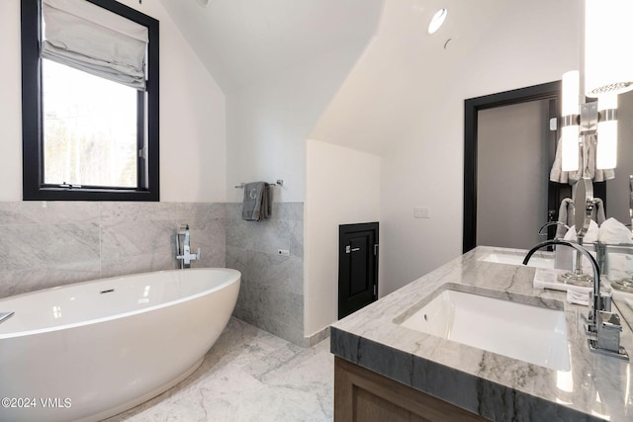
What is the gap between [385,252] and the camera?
3.16 metres

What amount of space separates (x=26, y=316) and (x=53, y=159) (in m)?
1.10

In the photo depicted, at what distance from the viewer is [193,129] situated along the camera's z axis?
2758 mm

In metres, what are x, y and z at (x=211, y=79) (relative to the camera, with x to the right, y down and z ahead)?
(-1.08, -1.35, 2.88)

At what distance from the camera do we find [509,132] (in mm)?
3248

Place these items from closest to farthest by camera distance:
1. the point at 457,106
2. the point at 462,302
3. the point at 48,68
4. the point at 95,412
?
the point at 462,302, the point at 95,412, the point at 48,68, the point at 457,106

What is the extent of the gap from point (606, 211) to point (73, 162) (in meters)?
3.23

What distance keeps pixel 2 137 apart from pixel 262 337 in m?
2.31

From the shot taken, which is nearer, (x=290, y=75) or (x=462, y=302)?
(x=462, y=302)

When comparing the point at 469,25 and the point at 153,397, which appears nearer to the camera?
the point at 153,397

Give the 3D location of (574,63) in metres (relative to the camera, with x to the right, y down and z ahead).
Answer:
(1.99, -1.14, 2.16)

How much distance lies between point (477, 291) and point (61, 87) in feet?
9.82

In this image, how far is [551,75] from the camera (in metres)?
2.24

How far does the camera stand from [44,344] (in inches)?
48.3

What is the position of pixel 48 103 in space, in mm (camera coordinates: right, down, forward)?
(-1940, -782, 2031)

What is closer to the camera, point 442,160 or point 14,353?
point 14,353

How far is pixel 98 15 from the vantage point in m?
2.16

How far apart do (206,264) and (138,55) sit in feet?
6.42

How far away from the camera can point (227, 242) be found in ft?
9.77

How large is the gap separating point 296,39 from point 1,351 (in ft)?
7.85

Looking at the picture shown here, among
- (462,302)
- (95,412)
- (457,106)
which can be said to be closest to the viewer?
(462,302)

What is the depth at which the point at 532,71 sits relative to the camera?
2307 millimetres

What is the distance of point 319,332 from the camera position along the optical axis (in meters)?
2.42
